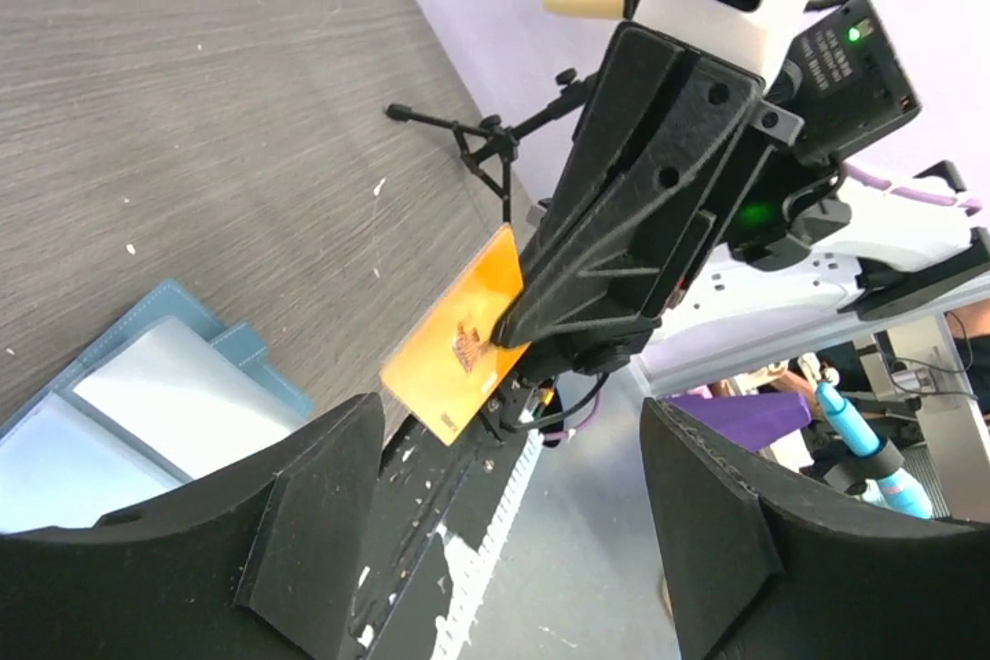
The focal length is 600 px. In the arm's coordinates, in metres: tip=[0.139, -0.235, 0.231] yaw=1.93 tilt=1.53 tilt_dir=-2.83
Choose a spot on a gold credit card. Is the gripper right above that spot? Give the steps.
Gold credit card: at (444, 370)
Going straight down, the gripper lands at: (96, 556)
Offset right in the picture ~ 0.008 m
Offset up in the picture ~ 0.026 m
Picture right, in the arm's axes = (cos(yaw), sin(yaw)) = (cos(1.93), sin(1.93)) = (-0.352, 0.936)
Picture up, in the arm's axes = (-sin(yaw), cos(yaw)) = (-0.936, -0.352)
Move = offset right * picture right + offset up * picture up = 0.008 * (-0.352, 0.936) + 0.026 * (-0.936, -0.352) = (-0.027, -0.002) m
Goal = tip + move = (0.139, -0.235) + (-0.027, -0.002) = (0.112, -0.237) m
Distance to move = sqrt((-0.027)**2 + (-0.002)**2) = 0.027 m
Lined up (within 0.02 m)? 0.027 >= 0.02, so no
